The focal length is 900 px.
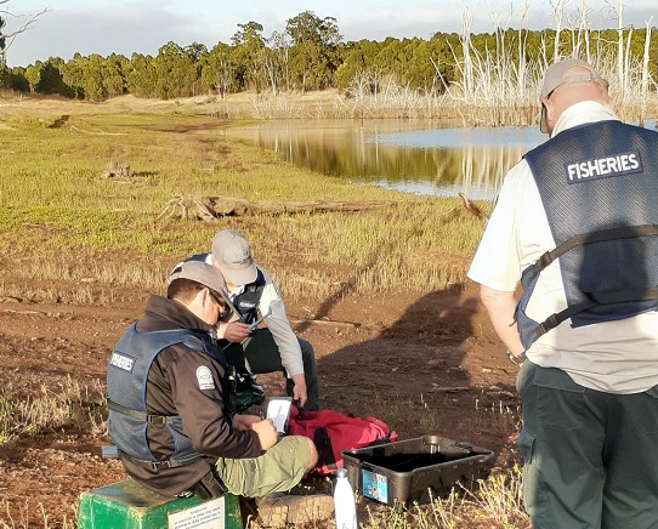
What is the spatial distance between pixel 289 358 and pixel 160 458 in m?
1.99

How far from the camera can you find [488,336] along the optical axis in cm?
1110

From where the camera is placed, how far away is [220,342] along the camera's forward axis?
6112mm

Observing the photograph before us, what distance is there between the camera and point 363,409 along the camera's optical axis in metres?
7.56

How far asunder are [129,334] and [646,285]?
233 centimetres

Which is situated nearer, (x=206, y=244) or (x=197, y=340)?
(x=197, y=340)

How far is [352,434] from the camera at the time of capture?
221 inches

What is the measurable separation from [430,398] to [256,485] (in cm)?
383

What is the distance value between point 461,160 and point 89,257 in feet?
91.1

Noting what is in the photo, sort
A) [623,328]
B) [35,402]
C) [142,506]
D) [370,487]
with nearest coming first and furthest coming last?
[623,328] → [142,506] → [370,487] → [35,402]

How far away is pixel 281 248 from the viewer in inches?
609

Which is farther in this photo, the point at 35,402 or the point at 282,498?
the point at 35,402

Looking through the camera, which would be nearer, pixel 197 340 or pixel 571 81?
pixel 571 81

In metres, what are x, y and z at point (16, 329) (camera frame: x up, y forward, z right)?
(-0.72, 10.13, -3.43)

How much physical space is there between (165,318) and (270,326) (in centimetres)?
201

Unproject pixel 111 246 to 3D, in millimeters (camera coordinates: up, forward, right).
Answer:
(285, 14993, -3556)

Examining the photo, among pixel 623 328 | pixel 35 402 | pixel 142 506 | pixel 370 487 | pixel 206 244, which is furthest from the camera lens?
pixel 206 244

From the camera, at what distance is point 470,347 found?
34.4ft

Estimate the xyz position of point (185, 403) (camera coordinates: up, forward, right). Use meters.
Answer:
(-0.61, 3.99, -0.63)

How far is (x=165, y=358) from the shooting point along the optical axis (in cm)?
401

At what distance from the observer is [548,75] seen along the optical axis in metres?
3.18

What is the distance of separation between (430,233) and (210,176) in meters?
12.4

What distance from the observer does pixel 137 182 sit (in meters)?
25.3
